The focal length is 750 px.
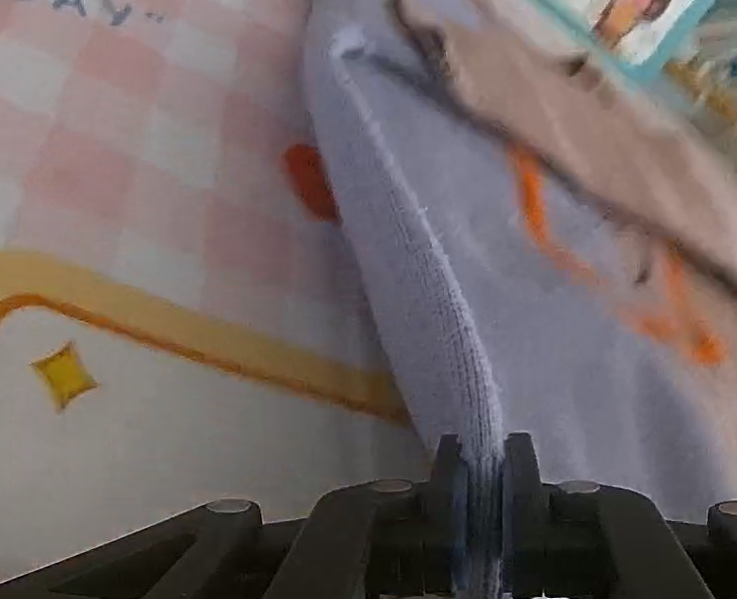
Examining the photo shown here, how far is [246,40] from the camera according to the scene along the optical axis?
0.882 feet

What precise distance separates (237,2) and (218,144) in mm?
92

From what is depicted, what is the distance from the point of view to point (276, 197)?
22.6 cm

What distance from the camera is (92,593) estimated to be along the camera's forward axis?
3.02 inches

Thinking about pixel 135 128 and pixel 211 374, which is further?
pixel 135 128

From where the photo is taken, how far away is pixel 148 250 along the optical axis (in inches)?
7.13

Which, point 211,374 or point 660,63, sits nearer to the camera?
point 211,374

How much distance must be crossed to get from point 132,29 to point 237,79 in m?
0.042

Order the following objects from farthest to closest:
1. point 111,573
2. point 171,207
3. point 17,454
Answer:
point 171,207
point 17,454
point 111,573

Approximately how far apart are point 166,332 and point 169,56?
0.109 m

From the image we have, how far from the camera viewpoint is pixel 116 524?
0.439 feet

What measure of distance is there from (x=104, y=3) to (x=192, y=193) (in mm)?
83

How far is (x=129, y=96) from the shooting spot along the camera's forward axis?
208 mm

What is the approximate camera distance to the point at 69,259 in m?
0.163

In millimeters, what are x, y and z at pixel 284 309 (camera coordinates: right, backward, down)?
(-23, -200, 3)

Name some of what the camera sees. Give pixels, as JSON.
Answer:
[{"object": "sweater", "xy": [590, 301]}]

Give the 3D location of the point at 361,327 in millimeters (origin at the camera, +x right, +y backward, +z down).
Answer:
(-2, -214, 8)

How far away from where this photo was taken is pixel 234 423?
167 millimetres
